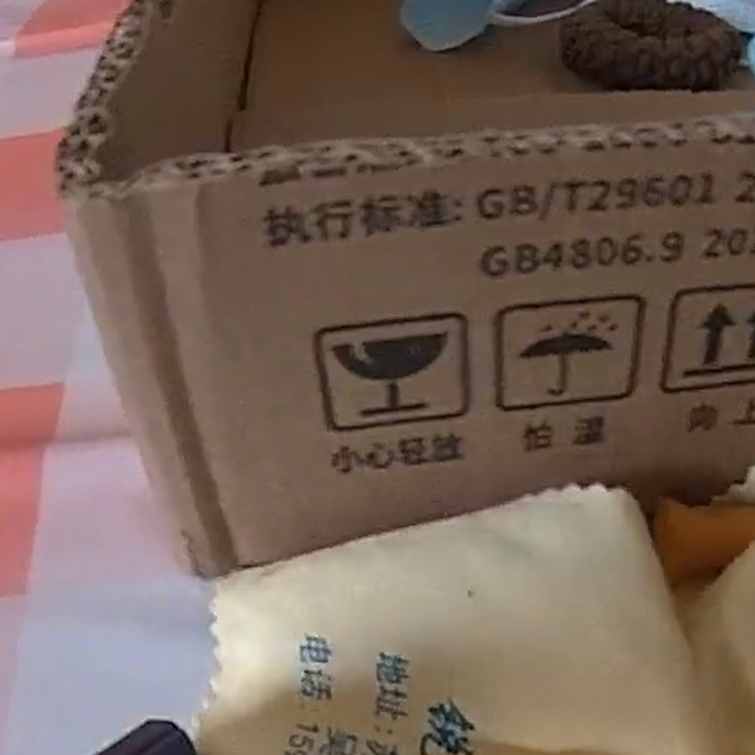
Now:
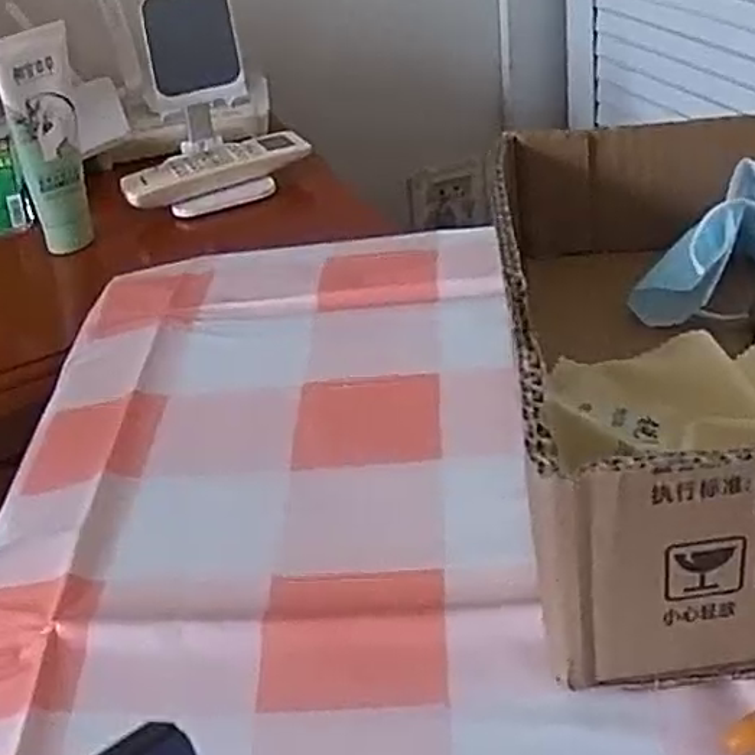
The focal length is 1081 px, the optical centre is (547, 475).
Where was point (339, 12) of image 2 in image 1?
out of view
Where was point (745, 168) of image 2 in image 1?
out of view
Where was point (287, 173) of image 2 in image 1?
out of view
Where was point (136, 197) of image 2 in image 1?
out of view
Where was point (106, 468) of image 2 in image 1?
out of view
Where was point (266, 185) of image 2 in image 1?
out of view
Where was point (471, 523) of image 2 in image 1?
hidden
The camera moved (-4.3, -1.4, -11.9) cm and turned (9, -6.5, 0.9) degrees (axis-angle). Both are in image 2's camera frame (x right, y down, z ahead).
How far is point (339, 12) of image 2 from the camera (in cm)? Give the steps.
Same point in image 1: out of view, so can't triangulate
Depth ≈ 94.7 cm
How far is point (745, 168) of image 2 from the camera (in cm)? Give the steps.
Same point in image 1: out of view, so can't triangulate
Depth ≈ 43.3 cm
